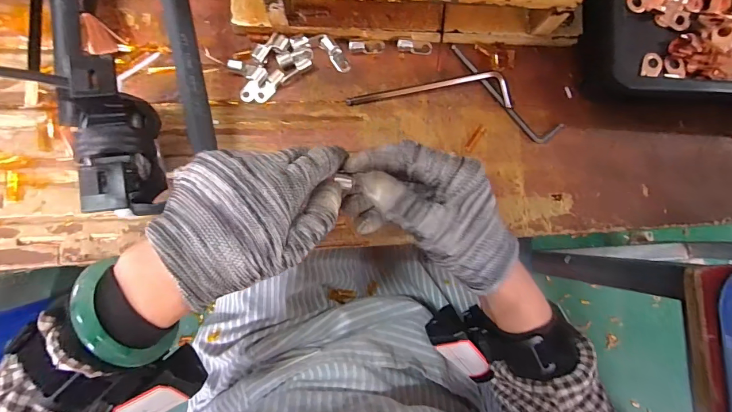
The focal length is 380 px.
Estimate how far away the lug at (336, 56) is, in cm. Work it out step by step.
Edge pixels: (322, 34), (347, 72)
Physical size ≈ 3.9 cm
Size in the image = √((347 − 322)² + (72 − 34)²) = 45 px
Distance = focal length × physical size / size in the image = 380 × 3.9 / 45 = 32.9 cm
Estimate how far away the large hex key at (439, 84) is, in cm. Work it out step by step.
Edge pixels: (345, 100), (512, 103)
Physical size ≈ 14.5 cm
Size in the image = √((512 − 345)² + (103 − 100)²) = 167 px
Distance = focal length × physical size / size in the image = 380 × 14.5 / 167 = 33.0 cm
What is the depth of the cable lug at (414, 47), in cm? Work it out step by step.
Edge pixels: (396, 45), (432, 49)
Physical size ≈ 3.3 cm
Size in the image = √((432 − 396)² + (49 − 45)²) = 36 px
Distance = focal length × physical size / size in the image = 380 × 3.3 / 36 = 34.8 cm
